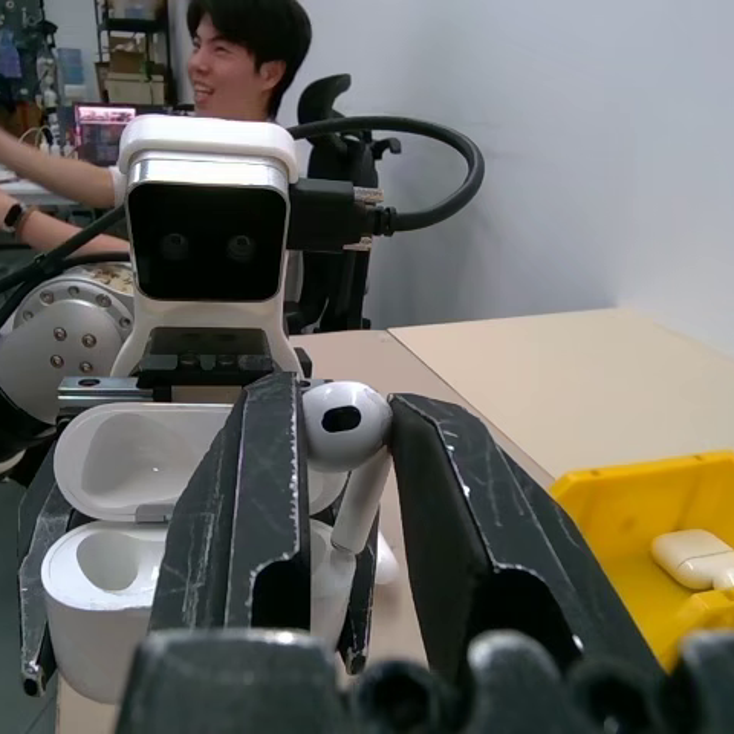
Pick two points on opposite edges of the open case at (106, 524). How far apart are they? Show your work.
Real span ~ 5.0 cm
Edge pixels: (57, 654), (152, 404)
Apparent span = sqrt((152 - 57)**2 + (654 - 404)**2) = 267 px
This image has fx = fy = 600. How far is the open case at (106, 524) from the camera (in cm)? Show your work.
Distance = focal length * real span / apparent span = 600 * 5.0 / 267 = 11.2 cm
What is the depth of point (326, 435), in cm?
9.5
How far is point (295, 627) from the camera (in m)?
0.061
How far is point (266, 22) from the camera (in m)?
0.900
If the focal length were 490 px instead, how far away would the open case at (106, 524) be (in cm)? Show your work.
Distance = focal length * real span / apparent span = 490 * 5.0 / 267 = 9.2 cm
